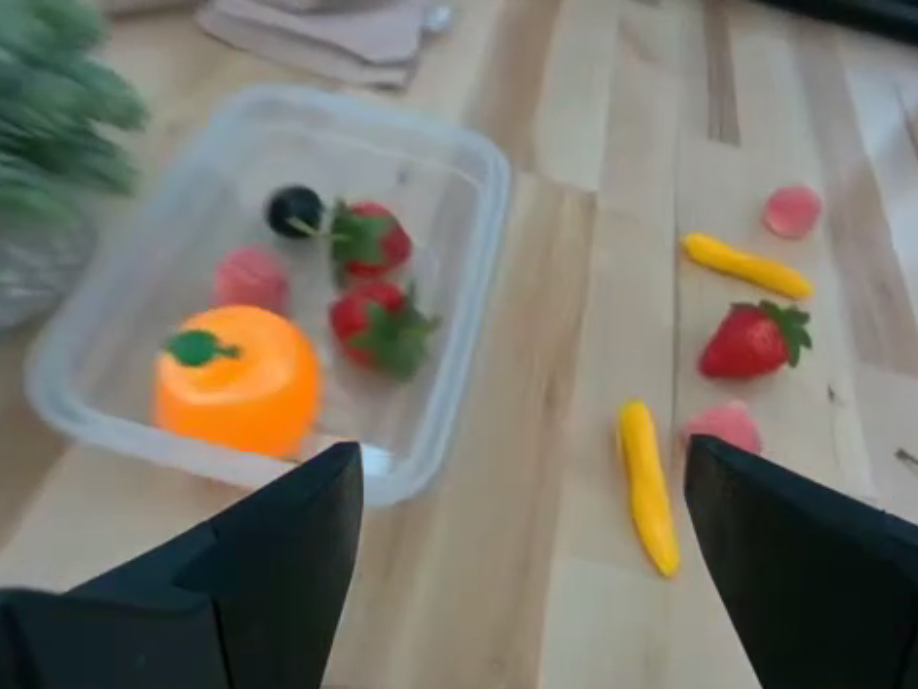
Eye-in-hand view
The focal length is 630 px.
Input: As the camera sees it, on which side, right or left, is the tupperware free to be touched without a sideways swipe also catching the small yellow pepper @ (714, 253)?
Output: left
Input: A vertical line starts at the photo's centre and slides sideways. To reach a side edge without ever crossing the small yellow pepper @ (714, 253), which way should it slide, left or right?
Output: left
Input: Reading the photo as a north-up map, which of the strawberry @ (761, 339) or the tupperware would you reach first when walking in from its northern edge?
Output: the tupperware
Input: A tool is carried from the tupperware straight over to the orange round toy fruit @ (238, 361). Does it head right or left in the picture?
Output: left
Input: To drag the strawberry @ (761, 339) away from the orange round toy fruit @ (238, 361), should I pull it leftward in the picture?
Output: no
